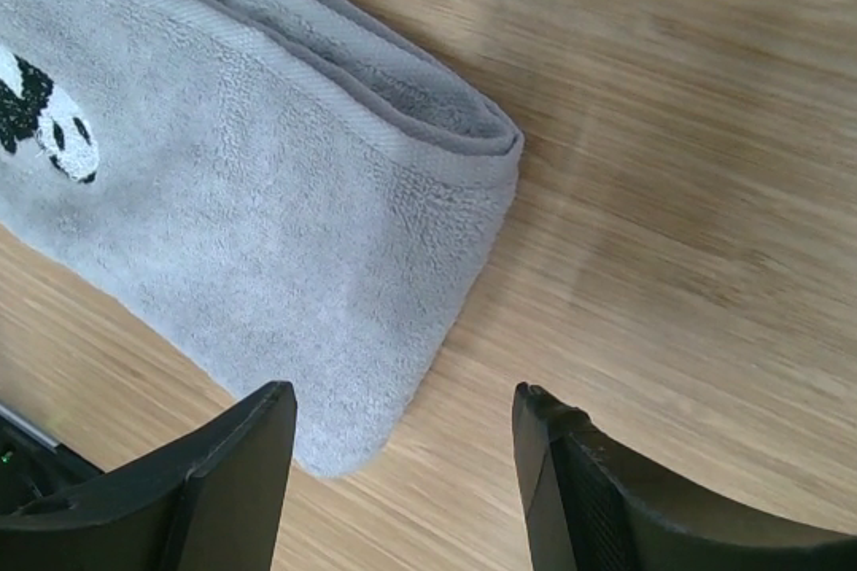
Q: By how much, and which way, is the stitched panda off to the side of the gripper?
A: Roughly 13.3 centimetres left for the stitched panda.
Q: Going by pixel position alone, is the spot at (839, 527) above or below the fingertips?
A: The spot at (839, 527) appears below the fingertips in the shot.
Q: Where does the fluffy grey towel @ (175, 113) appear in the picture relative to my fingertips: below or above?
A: The fluffy grey towel @ (175, 113) appears above the fingertips in the picture.
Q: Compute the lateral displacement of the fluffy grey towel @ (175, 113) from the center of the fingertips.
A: 6.9 centimetres left.
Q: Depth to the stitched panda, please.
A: The camera is 21.5 centimetres from the stitched panda.
